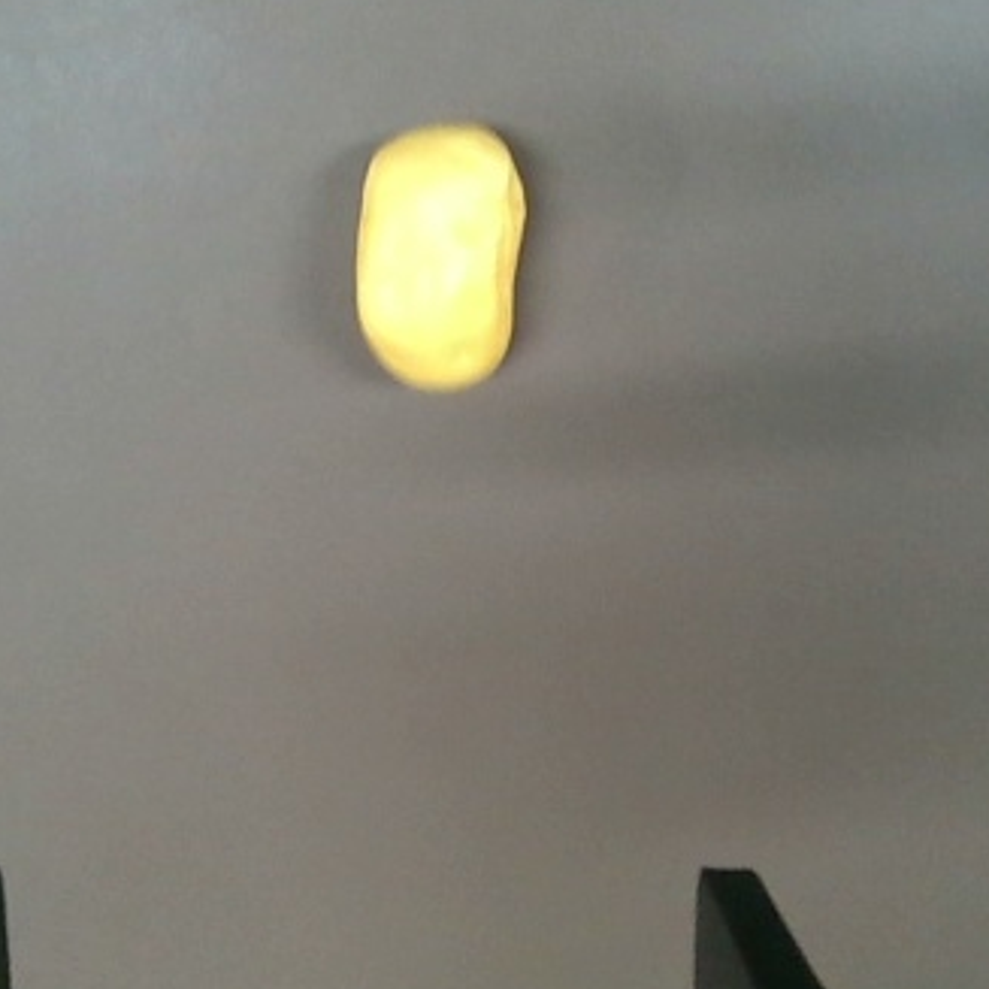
The camera is separated from the oblong yellow-tan potato at 440,225 by 39.3cm.
The actual length of the oblong yellow-tan potato at 440,225 is close to 9.2cm.
A gripper closing on the oblong yellow-tan potato at 440,225 needs an opening of about 5.5cm.
